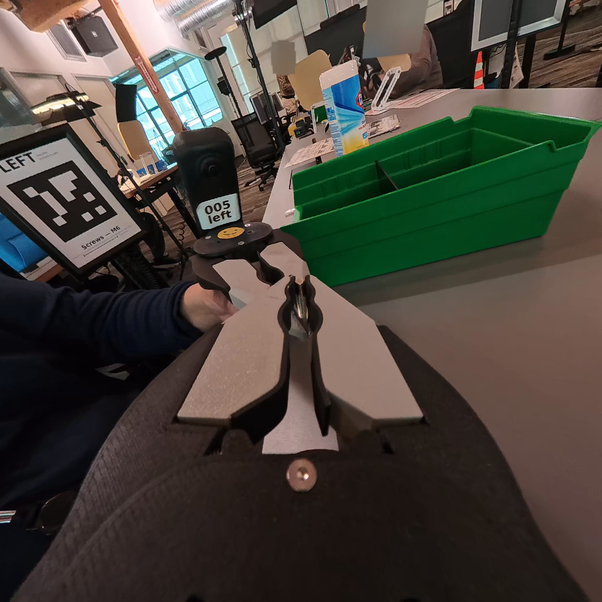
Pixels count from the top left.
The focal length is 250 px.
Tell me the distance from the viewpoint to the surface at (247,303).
Roughly 6.6 inches.

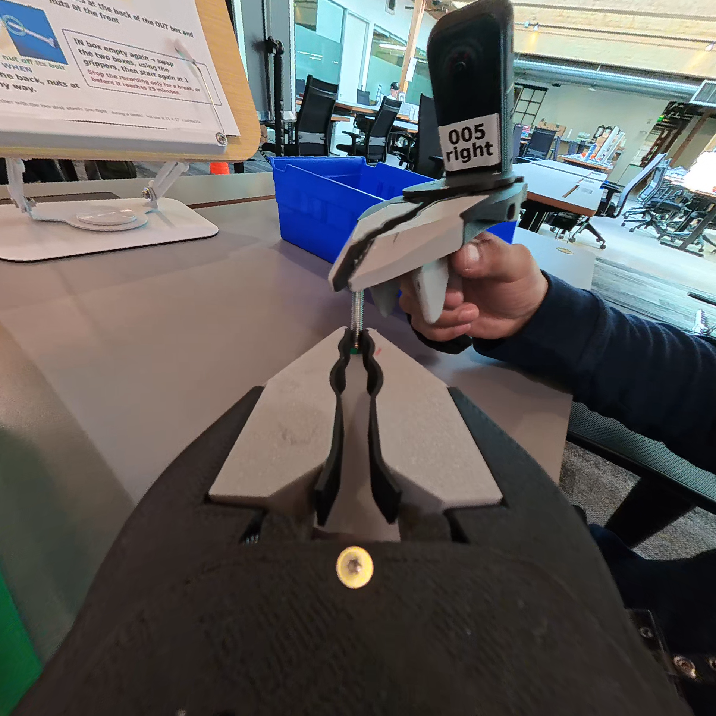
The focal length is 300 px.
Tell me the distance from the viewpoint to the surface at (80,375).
Roughly 8.3 inches.

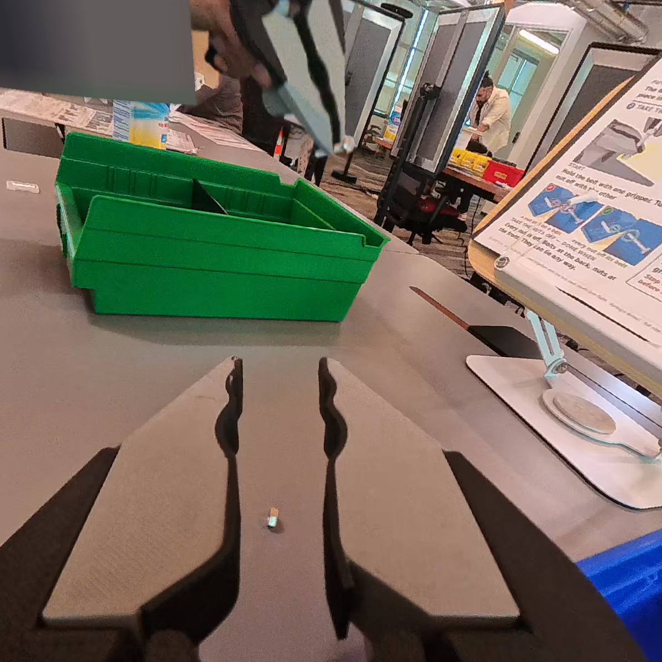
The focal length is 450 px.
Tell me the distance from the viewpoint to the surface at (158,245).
Roughly 14.4 inches.

